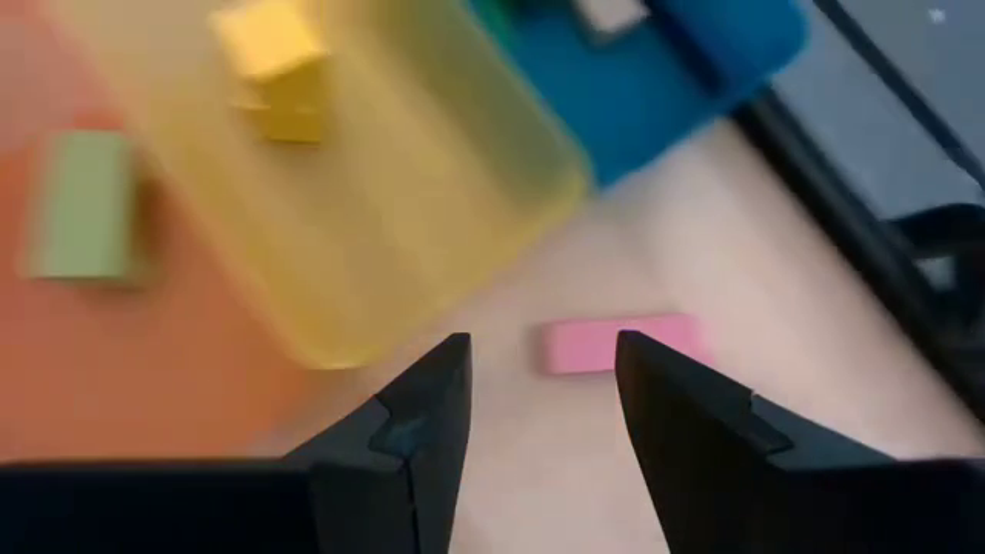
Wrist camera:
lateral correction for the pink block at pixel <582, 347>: right
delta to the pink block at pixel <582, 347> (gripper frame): 3.2 cm to the right, 5.7 cm down, 11.2 cm forward
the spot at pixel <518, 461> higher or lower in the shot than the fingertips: lower
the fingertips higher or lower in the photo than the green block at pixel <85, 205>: lower
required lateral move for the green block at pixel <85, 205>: left
